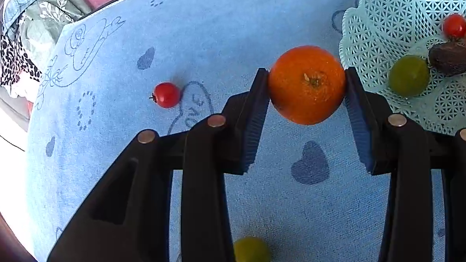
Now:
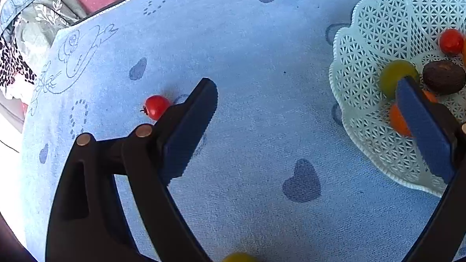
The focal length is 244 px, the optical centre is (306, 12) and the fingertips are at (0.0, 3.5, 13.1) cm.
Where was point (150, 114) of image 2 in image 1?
[159, 101]
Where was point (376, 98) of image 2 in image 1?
[383, 77]
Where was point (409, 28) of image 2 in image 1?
[413, 13]
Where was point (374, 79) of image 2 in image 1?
[381, 59]
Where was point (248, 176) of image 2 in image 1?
[257, 159]
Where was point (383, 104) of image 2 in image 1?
[390, 84]
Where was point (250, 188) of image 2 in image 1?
[259, 171]
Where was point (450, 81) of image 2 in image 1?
[454, 64]
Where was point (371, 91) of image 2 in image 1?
[378, 71]
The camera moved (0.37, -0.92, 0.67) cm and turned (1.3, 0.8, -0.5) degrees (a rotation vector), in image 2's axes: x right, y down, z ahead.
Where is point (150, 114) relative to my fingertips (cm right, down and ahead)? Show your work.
Same point in image 1: (159, 101)
Lens distortion: too large to triangulate
Depth by eye ≈ 19.7 cm
Right of the camera ≈ -16.1 cm
Down from the camera ≈ 10.5 cm
Offset = (right, down, depth) - fingertips = (-16.1, 10.5, 19.7) - (0.0, 3.5, 13.1) = (-16.1, 7.0, 6.6) cm
Between the fingers? no
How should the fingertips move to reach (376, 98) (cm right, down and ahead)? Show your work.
Same point in image 1: (383, 77)
Lens distortion: too large to triangulate
Depth by eye ≈ 18.9 cm
Right of the camera ≈ 5.9 cm
Down from the camera ≈ 7.2 cm
Offset = (right, down, depth) - fingertips = (5.9, 7.2, 18.9) - (0.0, 3.5, 13.1) = (5.9, 3.7, 5.8) cm
Between the fingers? no
